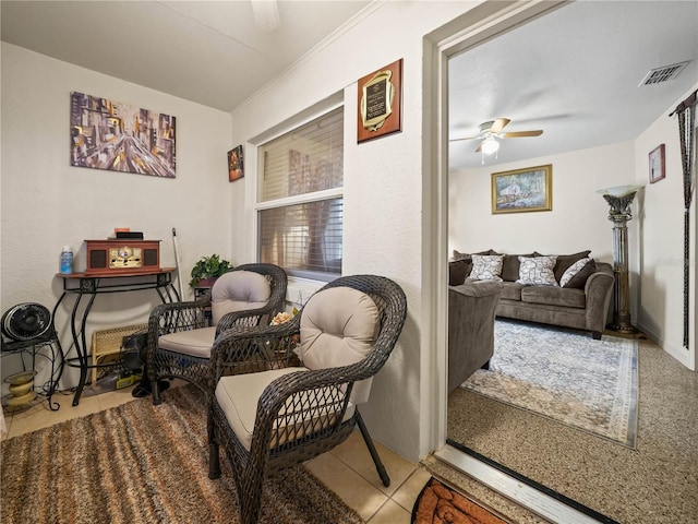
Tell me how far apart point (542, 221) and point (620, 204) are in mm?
1136

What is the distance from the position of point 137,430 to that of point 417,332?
1.71 metres

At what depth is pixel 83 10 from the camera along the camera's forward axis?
5.58 ft

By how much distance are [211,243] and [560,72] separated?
3.53 metres

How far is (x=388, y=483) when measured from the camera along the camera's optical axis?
1.29 meters

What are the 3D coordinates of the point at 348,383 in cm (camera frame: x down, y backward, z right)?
(48, -112, 0)

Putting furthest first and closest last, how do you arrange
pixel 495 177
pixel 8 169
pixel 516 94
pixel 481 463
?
pixel 495 177, pixel 516 94, pixel 8 169, pixel 481 463

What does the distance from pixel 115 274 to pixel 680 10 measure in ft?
13.4

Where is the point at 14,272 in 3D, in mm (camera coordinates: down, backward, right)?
(74, -2041, -2388)

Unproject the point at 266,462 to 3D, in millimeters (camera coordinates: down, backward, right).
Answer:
(653, -932, -269)

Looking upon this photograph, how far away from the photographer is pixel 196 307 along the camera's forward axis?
2254 mm

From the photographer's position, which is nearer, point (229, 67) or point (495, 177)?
point (229, 67)

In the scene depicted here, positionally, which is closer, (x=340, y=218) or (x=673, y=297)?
(x=340, y=218)

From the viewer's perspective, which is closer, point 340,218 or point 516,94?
point 340,218

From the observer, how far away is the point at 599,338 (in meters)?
3.30

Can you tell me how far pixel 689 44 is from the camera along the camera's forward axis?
6.64ft

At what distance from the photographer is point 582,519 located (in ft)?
3.61

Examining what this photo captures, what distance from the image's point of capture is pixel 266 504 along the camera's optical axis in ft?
3.89

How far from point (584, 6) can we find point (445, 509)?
109 inches

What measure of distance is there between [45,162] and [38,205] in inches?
13.0

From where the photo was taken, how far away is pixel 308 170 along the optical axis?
234cm

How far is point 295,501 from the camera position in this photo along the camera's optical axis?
1.20 metres

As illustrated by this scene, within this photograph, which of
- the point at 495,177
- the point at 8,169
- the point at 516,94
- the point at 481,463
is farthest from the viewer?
the point at 495,177
